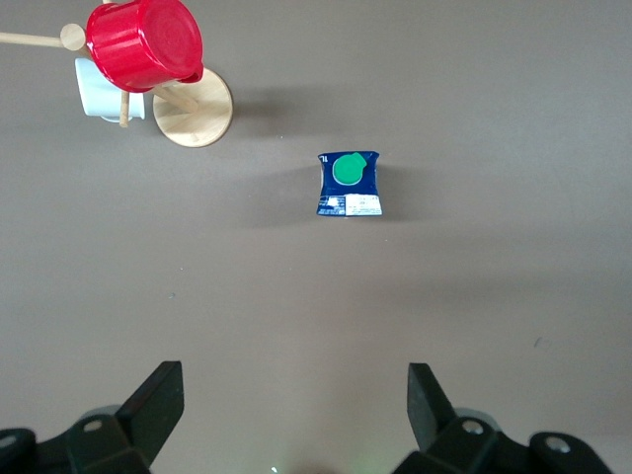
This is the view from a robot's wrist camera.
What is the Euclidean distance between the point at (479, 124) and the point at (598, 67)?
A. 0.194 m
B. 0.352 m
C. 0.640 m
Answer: A
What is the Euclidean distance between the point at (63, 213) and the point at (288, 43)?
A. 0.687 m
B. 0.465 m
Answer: B
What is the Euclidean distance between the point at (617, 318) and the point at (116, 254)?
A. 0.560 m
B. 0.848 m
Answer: B
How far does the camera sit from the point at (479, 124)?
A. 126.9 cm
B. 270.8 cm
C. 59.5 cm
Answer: C
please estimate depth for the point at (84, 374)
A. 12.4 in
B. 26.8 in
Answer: B
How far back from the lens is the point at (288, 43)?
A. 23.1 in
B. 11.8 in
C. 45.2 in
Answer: A
